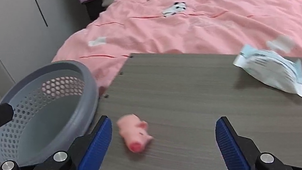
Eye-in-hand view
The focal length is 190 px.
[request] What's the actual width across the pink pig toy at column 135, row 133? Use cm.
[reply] 3.2 cm
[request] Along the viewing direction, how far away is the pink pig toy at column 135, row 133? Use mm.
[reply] 203 mm
